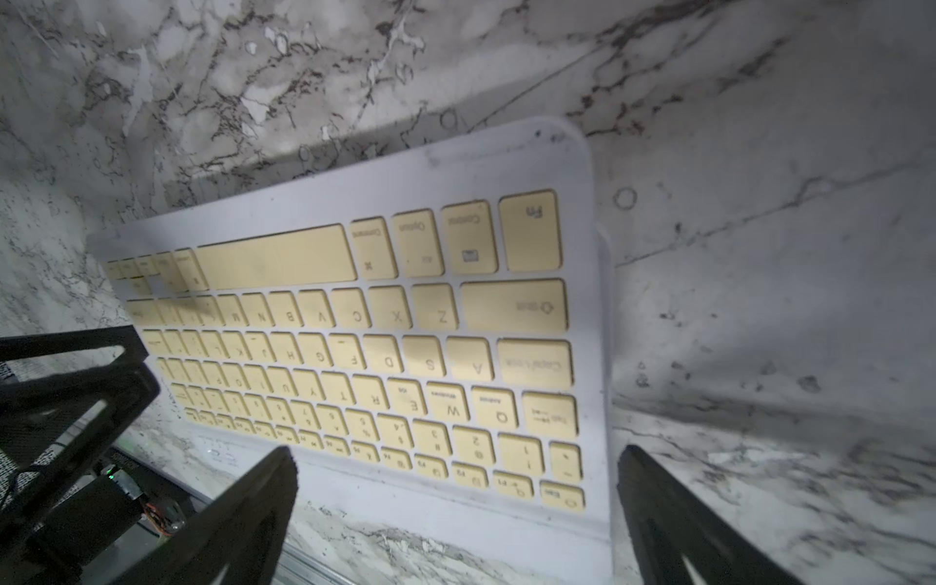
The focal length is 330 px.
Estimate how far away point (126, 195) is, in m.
0.18
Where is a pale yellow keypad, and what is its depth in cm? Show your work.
Pixel: (434, 301)
Edges: (431, 284), (438, 330)
Size in the image = sqrt((438 - 431)^2 + (330 - 284)^2) = 47 px
True size: about 1.5 cm
Depth = focal length * true size / size in the image = 330 * 1.5 / 47 = 10.5 cm
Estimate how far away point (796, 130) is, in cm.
7.1
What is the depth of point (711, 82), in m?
0.07
